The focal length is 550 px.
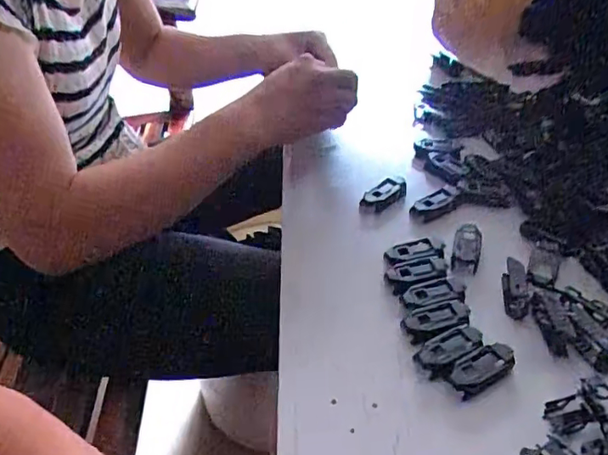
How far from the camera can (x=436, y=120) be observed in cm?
63.1

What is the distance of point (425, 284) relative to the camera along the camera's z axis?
0.43m

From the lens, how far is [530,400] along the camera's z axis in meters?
0.35

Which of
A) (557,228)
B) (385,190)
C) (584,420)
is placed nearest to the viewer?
(584,420)

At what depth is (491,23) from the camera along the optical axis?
0.85m

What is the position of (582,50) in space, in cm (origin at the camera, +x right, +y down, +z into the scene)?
(36.5, -23.2, 71.7)

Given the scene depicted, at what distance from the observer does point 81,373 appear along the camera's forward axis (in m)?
0.66

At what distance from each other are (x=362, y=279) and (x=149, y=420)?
664 millimetres

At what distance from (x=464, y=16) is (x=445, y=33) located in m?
0.04

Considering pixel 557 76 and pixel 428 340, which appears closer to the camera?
pixel 428 340

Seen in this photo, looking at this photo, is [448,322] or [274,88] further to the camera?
[274,88]

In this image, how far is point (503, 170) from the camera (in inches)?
21.22

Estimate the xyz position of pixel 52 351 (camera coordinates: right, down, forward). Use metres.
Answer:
(-0.298, 0.147, 0.648)

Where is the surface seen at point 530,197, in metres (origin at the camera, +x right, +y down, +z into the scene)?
(0.210, -0.028, 0.508)

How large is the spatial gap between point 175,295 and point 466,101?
0.41 meters

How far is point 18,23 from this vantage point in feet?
1.31

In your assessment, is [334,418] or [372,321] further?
[372,321]

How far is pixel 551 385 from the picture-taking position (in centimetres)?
35.8

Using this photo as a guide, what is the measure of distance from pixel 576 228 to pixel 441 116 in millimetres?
219

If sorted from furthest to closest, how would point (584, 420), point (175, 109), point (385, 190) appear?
point (175, 109) > point (385, 190) > point (584, 420)

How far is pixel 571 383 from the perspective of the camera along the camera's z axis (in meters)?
0.36

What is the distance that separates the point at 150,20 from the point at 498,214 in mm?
503

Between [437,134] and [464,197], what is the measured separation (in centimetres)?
11.2
